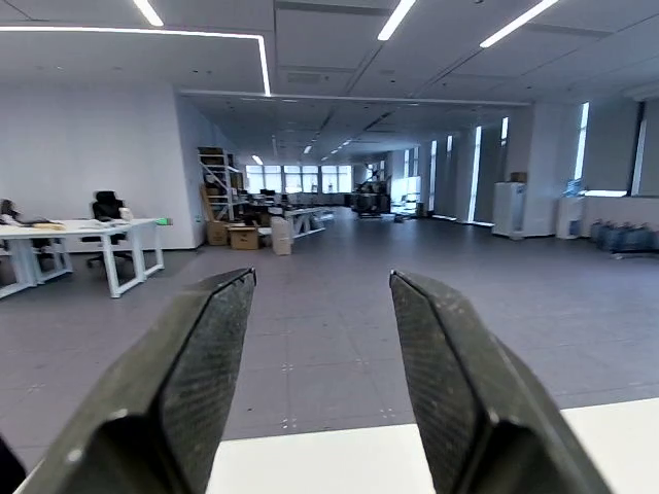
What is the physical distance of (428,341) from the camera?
0.228ft

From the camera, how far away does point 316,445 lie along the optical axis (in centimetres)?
46.8

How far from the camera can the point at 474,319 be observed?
0.066 m

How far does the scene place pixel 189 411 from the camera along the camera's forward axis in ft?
0.197

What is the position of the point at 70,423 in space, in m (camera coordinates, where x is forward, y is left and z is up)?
(0.047, 0.040, -0.025)

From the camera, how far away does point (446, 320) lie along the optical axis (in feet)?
0.215

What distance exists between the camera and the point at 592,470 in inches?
1.66

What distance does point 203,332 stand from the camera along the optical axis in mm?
67

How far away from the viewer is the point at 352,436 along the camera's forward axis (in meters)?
0.483

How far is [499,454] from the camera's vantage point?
50mm
